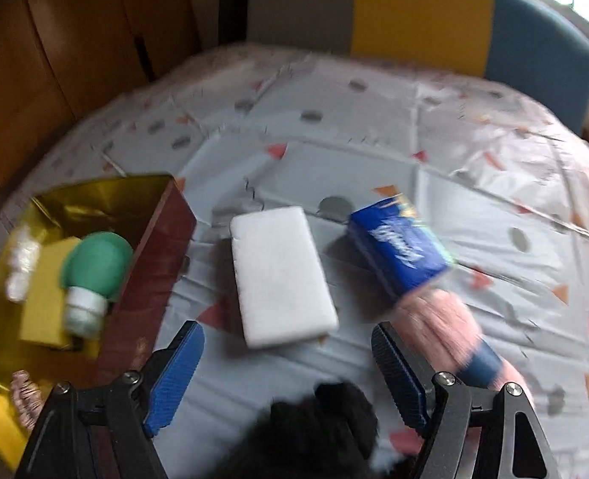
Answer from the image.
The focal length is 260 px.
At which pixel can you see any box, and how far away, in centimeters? (152, 262), 15.4 cm
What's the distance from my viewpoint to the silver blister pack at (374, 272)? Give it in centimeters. I'd need a view that shows the silver blister pack, and this one doesn't.
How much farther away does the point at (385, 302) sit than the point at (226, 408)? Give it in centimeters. It's 3.9 cm deeper.
